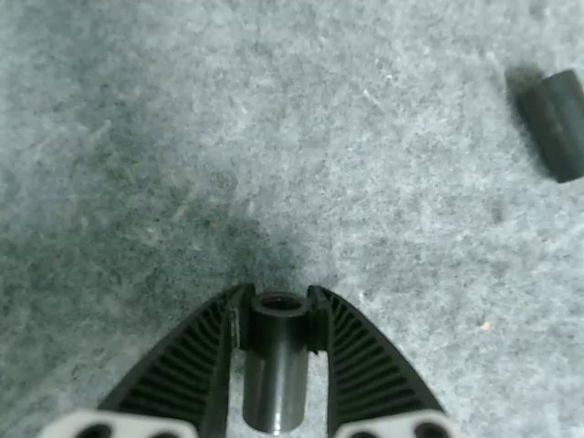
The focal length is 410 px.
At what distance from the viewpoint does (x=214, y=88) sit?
0.481 feet

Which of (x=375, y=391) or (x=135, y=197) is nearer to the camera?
(x=375, y=391)

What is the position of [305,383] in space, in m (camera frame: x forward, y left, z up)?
(0.117, 0.000, -0.047)

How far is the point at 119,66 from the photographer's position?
146mm

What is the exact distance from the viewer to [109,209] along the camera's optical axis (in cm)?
14.0

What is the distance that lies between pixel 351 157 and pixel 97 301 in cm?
9.9

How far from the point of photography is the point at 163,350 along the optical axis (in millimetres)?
92

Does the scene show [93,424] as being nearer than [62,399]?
Yes

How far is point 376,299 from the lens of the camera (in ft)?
0.456

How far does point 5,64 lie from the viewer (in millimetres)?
145

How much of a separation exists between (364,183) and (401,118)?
2.7cm

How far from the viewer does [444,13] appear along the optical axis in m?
0.152

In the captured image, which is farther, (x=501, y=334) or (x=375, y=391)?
(x=501, y=334)

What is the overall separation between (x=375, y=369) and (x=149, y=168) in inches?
3.93

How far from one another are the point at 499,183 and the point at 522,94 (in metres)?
0.031

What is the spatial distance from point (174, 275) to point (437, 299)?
0.292ft

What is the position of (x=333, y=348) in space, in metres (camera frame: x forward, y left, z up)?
(0.100, -0.007, -0.031)

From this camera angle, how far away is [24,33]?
5.78 inches

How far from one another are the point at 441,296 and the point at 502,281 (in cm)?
2.2

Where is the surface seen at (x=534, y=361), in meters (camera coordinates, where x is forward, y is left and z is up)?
(0.138, -0.077, -0.048)

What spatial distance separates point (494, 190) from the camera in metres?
0.145
